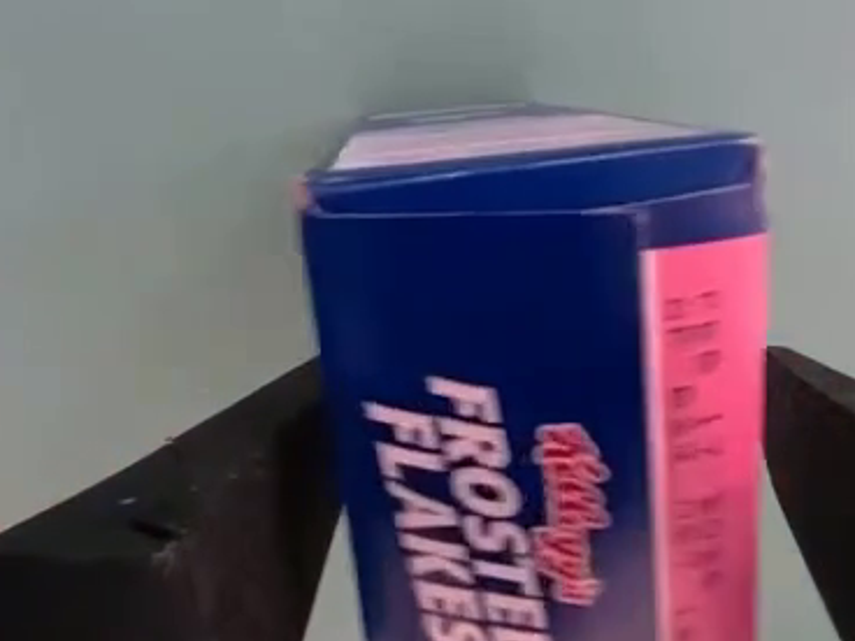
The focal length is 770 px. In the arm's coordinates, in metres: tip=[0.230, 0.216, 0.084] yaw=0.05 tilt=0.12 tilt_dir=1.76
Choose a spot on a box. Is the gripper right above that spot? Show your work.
Box: pixel (535, 233)
Spot straight below the gripper: (578, 394)
Gap right in the picture ≈ -0.007 m
Gap up in the picture ≈ 0.030 m
Picture right, in the arm's axes = (cos(yaw), sin(yaw)) = (cos(0.05), sin(0.05)) = (0.999, 0.050)
Picture up, in the arm's axes = (-sin(yaw), cos(yaw)) = (-0.050, 0.999)
Move = gap right × picture right + gap up × picture up = -0.007 × (0.999, 0.050) + 0.030 × (-0.050, 0.999) = (-0.008, 0.030) m
Goal = tip + move = (0.230, 0.216) + (-0.008, 0.030) = (0.222, 0.246) m
Distance to move = √((-0.008)² + 0.030²) = 0.031 m
Lined up (within 0.02 m)? 0.031 ≥ 0.02, so no
